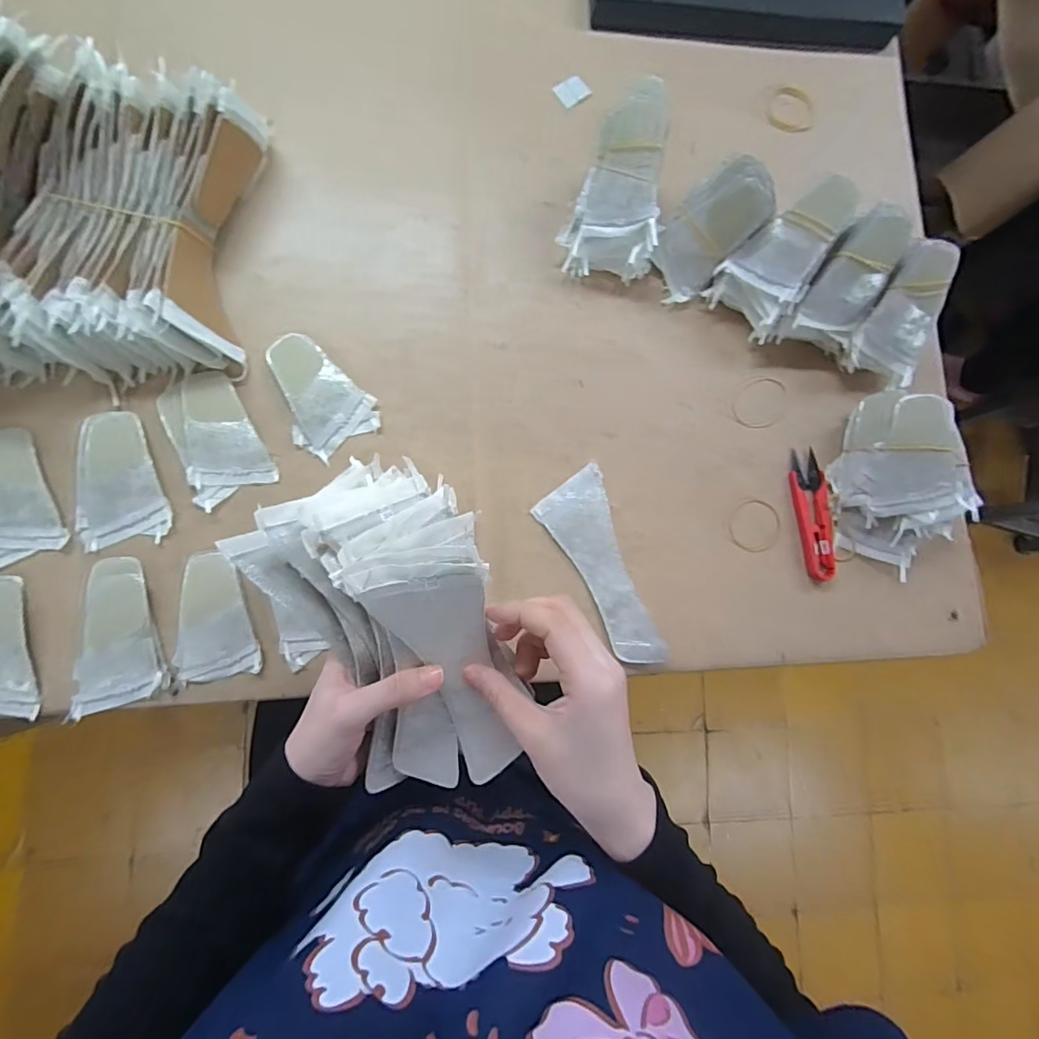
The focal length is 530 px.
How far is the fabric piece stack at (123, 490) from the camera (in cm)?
39.8
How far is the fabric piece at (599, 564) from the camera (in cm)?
43.9
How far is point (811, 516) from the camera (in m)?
0.46
